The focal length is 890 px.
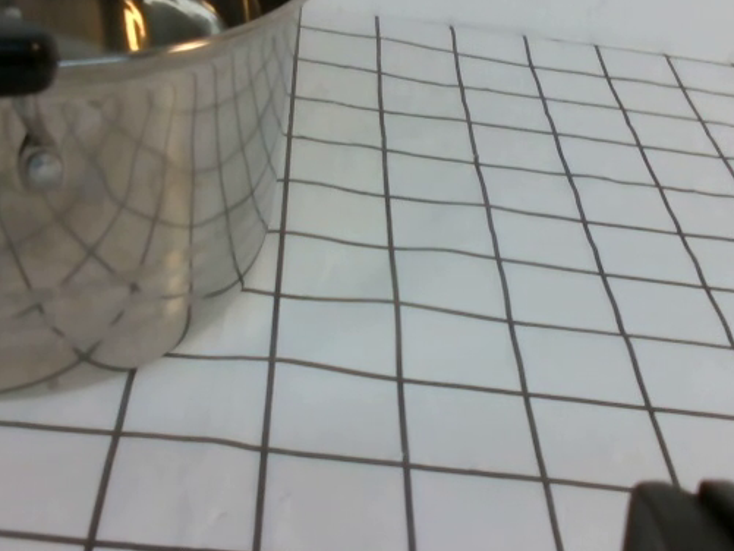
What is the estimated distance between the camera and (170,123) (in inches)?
9.58

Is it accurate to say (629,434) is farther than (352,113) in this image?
No

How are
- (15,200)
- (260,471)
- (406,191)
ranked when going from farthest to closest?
1. (406,191)
2. (260,471)
3. (15,200)

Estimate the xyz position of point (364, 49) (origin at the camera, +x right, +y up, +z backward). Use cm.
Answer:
(-0.2, 13.0, -51.9)

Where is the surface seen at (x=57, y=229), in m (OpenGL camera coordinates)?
(-0.085, 0.013, -0.244)

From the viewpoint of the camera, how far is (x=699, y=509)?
0.346 feet

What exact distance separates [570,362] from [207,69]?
0.623ft

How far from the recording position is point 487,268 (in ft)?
1.275

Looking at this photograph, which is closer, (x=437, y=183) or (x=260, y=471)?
(x=260, y=471)

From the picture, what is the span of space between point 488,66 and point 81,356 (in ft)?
1.090

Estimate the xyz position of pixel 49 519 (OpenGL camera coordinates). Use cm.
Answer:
(-9.3, -7.2, -25.7)

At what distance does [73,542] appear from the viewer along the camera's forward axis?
0.253 m

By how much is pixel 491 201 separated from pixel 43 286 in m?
0.234

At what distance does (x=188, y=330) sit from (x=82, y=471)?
0.065 m

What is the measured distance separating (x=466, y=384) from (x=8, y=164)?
0.182 meters

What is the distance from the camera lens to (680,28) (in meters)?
0.586

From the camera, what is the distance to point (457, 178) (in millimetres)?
438

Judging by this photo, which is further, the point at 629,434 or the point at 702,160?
the point at 702,160

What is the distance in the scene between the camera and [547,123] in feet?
1.627

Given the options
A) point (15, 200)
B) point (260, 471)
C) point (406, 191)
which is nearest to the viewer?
point (15, 200)

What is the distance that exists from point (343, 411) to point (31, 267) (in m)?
0.117

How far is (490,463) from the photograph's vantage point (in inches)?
12.09

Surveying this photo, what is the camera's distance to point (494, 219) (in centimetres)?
41.8
